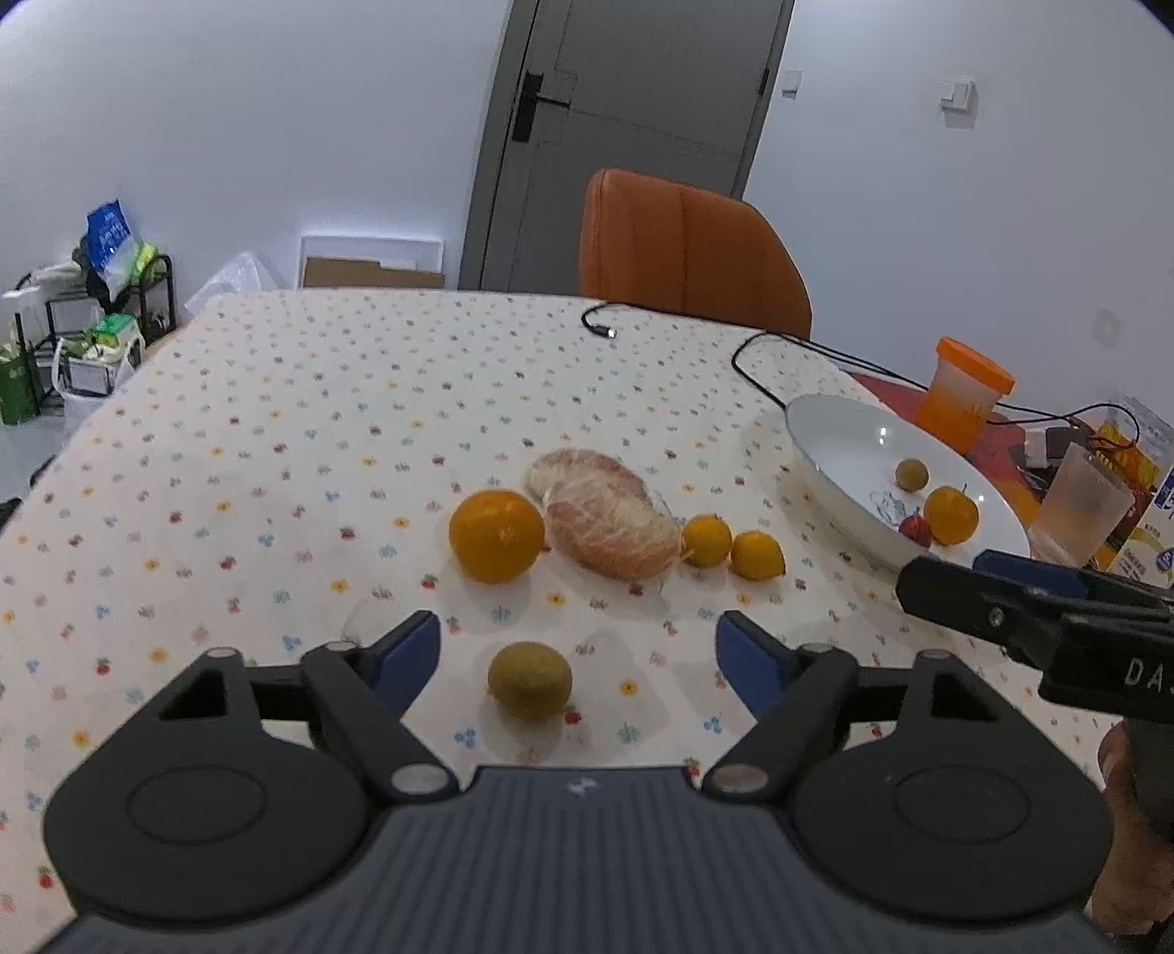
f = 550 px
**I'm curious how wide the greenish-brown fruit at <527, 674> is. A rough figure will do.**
3cm.

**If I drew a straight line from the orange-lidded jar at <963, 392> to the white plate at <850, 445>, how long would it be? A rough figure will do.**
22cm.

